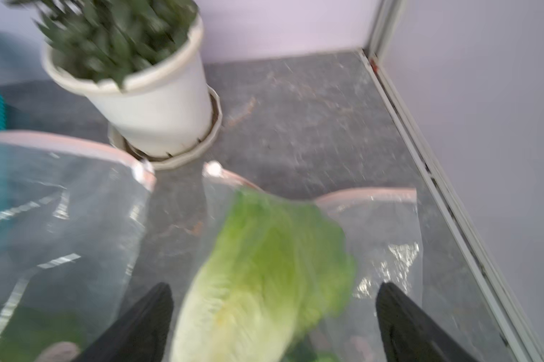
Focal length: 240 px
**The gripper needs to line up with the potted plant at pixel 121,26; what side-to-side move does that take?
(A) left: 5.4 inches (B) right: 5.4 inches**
(A) left: 5.4 inches

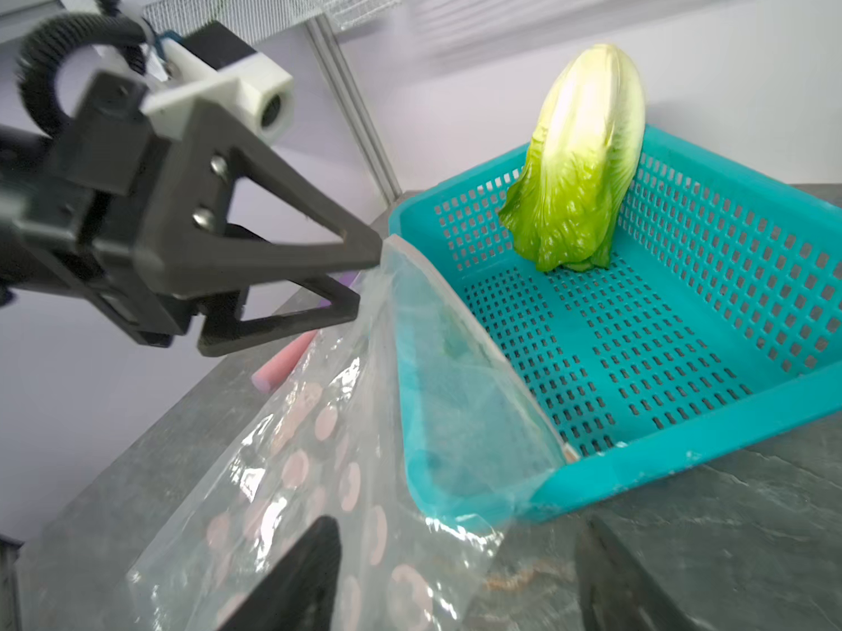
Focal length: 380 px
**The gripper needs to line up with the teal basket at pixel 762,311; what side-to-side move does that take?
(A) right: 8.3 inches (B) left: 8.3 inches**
(A) right: 8.3 inches

